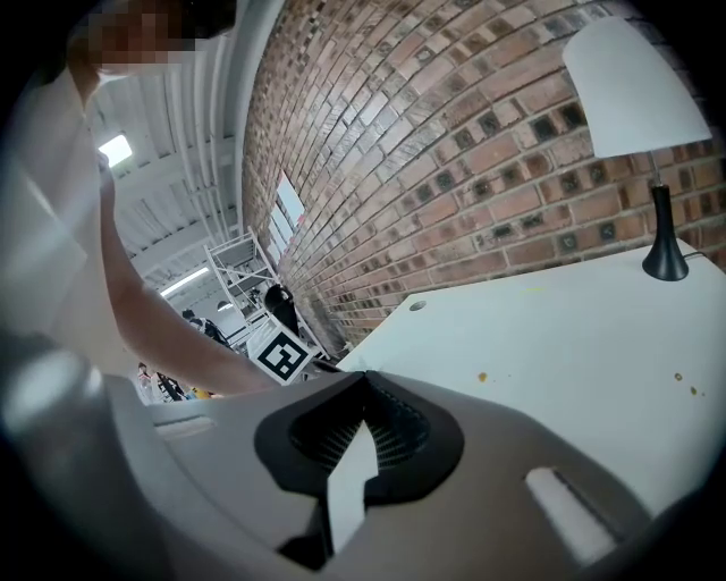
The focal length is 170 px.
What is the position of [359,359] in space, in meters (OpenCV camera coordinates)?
(-0.014, 0.178, 0.407)

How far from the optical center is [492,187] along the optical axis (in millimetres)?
301

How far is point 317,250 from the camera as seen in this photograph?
1006 millimetres

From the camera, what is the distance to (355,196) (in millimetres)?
596

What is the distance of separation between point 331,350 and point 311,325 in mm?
395

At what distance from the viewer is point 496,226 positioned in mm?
339

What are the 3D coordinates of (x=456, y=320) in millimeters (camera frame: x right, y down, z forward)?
(200, 71, 342)

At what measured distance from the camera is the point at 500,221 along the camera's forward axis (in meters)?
0.326

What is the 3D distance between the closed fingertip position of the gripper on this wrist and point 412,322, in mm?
361

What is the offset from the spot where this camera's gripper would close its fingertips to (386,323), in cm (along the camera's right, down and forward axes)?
(7.3, 5.8, 40.9)

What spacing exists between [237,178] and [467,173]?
7.719 ft

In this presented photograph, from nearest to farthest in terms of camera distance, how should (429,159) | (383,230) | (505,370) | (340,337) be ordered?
(505,370)
(429,159)
(383,230)
(340,337)

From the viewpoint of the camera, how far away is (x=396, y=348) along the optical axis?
36.9cm

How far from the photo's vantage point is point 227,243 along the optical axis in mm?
1692

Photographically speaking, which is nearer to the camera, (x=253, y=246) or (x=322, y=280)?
(x=322, y=280)

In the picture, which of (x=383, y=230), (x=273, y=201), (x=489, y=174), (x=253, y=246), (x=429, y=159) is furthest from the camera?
(x=253, y=246)

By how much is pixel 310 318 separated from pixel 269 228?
1.048 metres

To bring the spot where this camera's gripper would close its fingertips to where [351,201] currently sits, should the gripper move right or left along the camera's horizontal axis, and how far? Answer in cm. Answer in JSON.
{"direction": "left", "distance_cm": 4.7}

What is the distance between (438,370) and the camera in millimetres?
247

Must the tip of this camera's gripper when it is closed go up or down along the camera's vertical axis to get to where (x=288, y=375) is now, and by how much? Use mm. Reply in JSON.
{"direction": "down", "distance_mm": 68}

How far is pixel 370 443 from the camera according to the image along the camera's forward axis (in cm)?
18.5

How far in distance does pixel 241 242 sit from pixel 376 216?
2.057 m

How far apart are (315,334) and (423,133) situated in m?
2.161

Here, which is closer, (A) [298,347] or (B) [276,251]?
(A) [298,347]

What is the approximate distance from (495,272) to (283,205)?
4.030 ft

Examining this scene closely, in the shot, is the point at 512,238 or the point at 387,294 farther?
the point at 387,294

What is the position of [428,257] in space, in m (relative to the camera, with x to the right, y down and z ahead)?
(0.203, -0.099, 0.521)
